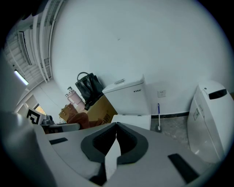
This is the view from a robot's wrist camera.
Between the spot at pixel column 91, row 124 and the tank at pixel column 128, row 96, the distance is 29.3 centimetres.
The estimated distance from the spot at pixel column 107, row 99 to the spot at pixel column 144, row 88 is 46.1 centimetres.
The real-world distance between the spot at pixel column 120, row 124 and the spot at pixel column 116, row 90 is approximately 31.9 centimetres.
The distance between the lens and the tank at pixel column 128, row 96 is 39.8 centimetres.
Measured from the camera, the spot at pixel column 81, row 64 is 66.5 centimetres away.
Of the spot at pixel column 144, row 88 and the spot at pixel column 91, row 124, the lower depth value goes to the spot at pixel column 91, row 124.
